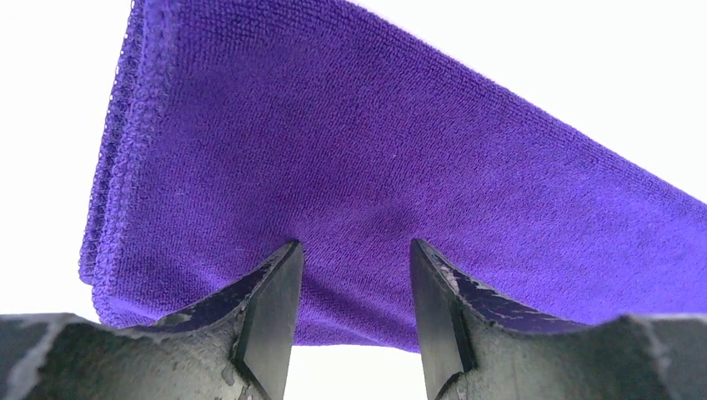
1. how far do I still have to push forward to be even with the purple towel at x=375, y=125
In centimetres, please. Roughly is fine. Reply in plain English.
Ignoring sideways offset, the purple towel at x=375, y=125 is ahead of the fingertips along the gripper's axis by 2 cm.
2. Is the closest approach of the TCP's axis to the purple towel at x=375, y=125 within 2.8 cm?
No
